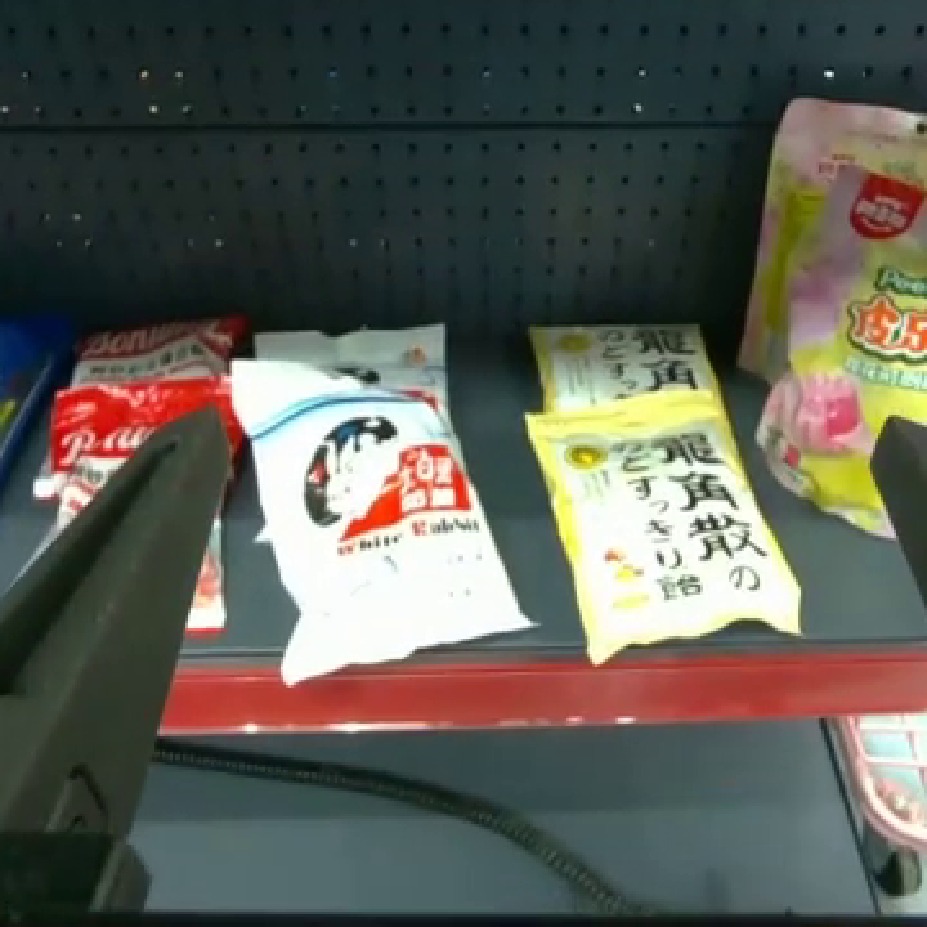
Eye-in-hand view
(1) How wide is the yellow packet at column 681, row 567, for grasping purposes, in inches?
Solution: 4.6 inches
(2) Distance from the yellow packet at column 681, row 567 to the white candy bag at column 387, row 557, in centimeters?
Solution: 15.9 centimeters
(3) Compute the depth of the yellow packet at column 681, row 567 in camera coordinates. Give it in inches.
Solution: 18.2 inches
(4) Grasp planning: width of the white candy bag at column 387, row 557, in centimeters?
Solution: 11.2 centimeters
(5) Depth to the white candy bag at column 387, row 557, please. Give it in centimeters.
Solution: 44.0 centimeters
